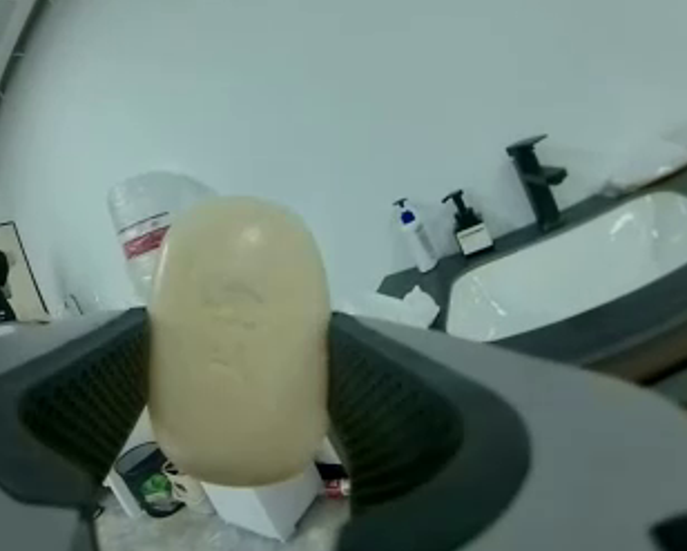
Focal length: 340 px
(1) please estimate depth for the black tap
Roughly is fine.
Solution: 68 centimetres.
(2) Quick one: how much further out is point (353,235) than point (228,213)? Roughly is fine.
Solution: 84 centimetres.
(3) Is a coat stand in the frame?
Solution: No.
